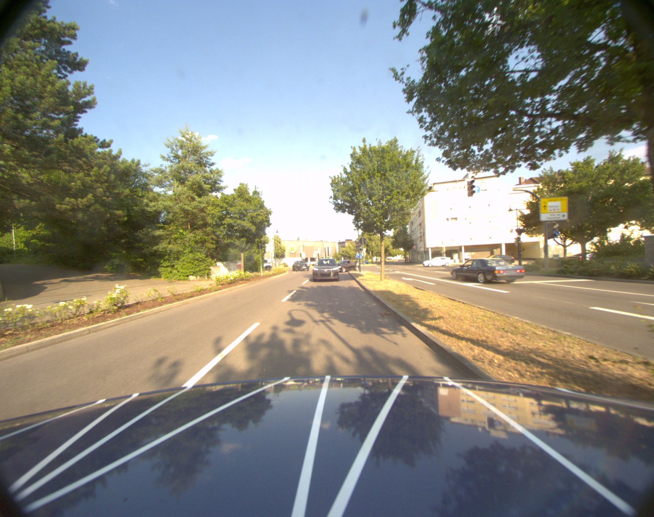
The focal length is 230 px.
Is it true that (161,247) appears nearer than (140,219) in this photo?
Yes

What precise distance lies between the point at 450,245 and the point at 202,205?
3908 centimetres

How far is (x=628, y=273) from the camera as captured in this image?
35.6 ft

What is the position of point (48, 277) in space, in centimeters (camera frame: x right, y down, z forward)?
(-1825, 109, 1497)

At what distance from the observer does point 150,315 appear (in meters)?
7.03

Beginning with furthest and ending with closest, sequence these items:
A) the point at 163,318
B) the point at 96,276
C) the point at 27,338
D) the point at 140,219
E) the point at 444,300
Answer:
the point at 140,219, the point at 96,276, the point at 444,300, the point at 163,318, the point at 27,338

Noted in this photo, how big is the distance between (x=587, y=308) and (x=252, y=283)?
15630 millimetres

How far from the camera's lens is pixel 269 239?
3146cm

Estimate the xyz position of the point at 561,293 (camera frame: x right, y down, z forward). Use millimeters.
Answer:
(9507, 1307, 9384)

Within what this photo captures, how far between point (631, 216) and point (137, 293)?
31.2 meters

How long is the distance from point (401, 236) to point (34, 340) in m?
61.1

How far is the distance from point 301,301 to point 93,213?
10.9 metres

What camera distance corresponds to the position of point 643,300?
7546 mm

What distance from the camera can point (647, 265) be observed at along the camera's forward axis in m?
10.8

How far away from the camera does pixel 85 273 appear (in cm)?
1808

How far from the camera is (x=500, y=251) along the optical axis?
40.2m

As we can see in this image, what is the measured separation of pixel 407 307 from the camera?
23.1 ft

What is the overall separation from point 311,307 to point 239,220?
32.0ft

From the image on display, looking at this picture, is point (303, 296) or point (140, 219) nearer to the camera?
point (303, 296)

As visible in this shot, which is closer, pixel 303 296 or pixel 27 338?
pixel 27 338

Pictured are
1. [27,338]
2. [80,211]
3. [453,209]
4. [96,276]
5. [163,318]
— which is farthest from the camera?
[453,209]

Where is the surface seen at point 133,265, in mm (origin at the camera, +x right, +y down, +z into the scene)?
(-16333, 363, 19271)

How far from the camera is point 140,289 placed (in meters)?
13.1
